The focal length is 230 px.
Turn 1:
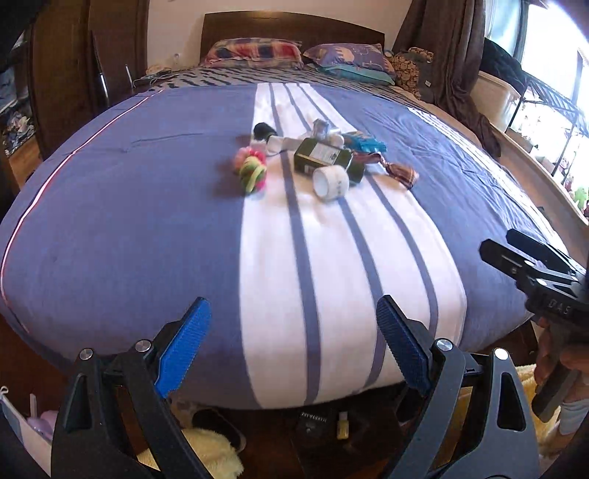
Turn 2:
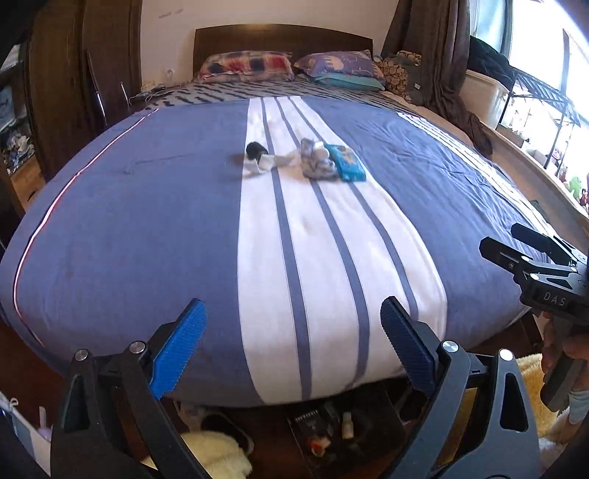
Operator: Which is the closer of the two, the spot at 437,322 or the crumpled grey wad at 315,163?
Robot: The spot at 437,322
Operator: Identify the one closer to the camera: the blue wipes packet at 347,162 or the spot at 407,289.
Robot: The spot at 407,289
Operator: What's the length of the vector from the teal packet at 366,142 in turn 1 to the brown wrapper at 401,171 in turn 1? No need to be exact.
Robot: Roughly 0.06 metres
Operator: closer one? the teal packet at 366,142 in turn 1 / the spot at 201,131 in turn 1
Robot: The teal packet at 366,142 in turn 1
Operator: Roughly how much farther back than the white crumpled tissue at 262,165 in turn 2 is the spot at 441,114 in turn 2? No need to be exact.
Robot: Roughly 0.73 metres
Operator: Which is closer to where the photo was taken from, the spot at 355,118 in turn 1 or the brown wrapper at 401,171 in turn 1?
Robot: The brown wrapper at 401,171 in turn 1
